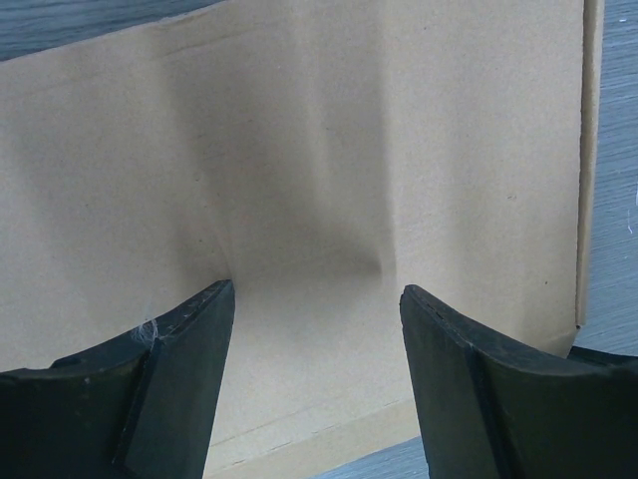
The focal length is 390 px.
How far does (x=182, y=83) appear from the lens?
13.2cm

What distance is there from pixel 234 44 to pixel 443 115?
0.084 metres

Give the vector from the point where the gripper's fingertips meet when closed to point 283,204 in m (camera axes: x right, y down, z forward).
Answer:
(-0.012, -0.031, 0.004)

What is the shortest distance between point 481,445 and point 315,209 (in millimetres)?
102

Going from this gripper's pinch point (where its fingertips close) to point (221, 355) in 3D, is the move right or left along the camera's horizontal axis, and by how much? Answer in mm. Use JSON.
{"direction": "left", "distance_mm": 31}

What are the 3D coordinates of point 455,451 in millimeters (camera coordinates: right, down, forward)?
(32, 49, 91)

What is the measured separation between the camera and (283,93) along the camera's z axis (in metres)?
0.140

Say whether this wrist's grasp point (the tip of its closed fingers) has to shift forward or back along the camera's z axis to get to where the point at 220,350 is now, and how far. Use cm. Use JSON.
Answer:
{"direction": "back", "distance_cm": 2.1}

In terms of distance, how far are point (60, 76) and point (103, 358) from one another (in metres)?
0.100

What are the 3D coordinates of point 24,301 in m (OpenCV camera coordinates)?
(-0.112, 0.023, 0.147)

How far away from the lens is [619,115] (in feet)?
0.762

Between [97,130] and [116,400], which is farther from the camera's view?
[97,130]

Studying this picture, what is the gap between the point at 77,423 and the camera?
0.188 ft

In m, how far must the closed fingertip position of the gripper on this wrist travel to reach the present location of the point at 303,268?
0.017

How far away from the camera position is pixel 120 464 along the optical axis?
71mm

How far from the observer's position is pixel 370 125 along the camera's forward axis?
0.494 ft

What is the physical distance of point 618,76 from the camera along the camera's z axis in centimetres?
22.2

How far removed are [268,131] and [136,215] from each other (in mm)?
58

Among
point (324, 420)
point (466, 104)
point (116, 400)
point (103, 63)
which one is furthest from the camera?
point (324, 420)

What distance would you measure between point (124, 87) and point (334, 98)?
0.237 feet

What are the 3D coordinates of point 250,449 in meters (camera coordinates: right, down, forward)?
(-0.034, 0.103, 0.193)

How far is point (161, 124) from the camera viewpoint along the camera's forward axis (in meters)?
0.134

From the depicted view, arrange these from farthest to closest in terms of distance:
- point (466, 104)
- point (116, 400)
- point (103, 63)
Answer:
point (466, 104) > point (103, 63) > point (116, 400)

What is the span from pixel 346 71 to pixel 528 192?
0.100m

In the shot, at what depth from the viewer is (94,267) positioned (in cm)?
14.7

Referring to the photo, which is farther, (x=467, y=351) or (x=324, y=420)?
(x=324, y=420)

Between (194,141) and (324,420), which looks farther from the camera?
(324,420)
